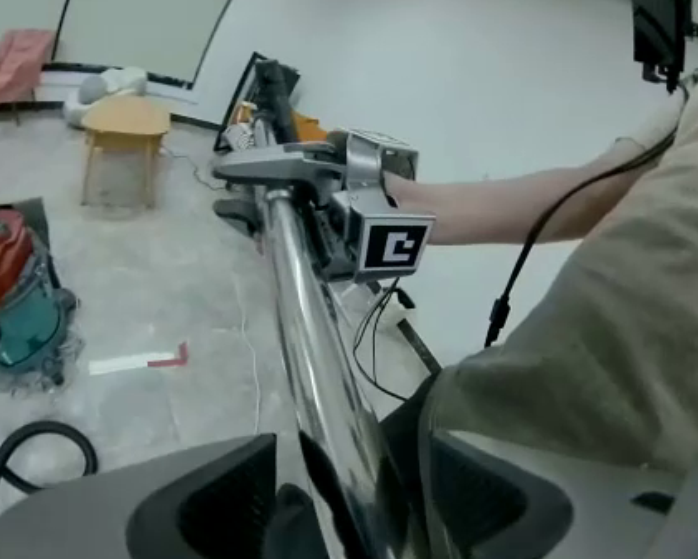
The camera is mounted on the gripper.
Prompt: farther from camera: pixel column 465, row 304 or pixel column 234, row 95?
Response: Pixel column 234, row 95.

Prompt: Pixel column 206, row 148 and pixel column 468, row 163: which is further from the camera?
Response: Pixel column 206, row 148.

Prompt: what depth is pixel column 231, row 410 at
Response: Roughly 0.76 metres.

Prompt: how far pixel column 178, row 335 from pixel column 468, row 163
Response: Roughly 1.71 metres.

